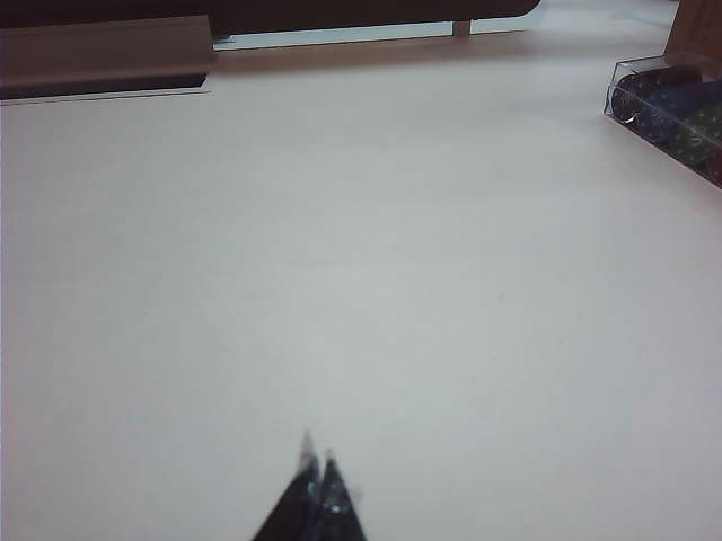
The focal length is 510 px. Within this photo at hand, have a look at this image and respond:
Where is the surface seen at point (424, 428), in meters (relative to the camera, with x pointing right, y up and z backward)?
(0.025, -0.071, -0.227)

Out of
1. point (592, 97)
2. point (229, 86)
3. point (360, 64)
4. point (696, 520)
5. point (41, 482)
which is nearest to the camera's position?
point (696, 520)

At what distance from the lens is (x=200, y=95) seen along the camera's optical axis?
1.878 feet

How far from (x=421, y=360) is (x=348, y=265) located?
8.9 cm

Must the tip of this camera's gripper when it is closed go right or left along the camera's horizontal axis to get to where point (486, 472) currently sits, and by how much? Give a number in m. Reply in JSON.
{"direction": "right", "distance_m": 0.058}

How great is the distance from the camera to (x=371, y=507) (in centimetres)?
20.1

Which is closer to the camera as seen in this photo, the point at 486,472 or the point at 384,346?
the point at 486,472

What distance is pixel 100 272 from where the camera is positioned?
327mm

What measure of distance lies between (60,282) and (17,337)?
0.047 meters

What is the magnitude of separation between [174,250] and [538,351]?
9.29 inches

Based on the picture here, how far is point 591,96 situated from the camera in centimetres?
51.9

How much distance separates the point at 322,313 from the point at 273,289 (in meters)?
0.038

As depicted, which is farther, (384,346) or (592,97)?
(592,97)

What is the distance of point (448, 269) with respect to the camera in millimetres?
314

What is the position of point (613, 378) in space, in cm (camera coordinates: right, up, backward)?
(11.7, -5.2, -24.5)

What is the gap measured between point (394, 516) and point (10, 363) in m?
0.214

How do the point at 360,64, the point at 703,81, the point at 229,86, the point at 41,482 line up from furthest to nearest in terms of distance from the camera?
1. the point at 360,64
2. the point at 229,86
3. the point at 703,81
4. the point at 41,482

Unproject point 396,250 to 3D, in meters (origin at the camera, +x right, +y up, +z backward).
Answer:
(0.019, 0.012, -0.331)

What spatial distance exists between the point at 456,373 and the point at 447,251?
3.91 inches

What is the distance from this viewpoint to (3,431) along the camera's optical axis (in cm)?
23.6

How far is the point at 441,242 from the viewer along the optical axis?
0.336 meters

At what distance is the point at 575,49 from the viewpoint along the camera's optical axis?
2.095ft

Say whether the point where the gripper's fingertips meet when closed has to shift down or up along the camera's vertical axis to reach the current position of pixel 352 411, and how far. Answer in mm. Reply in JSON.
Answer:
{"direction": "down", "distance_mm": 29}

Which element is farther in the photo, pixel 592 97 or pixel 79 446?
pixel 592 97

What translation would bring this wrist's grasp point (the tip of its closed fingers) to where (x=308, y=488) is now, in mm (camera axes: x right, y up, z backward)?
(-1, 1, 11)

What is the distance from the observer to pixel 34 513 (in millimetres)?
204

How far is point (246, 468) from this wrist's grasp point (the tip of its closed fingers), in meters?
0.136
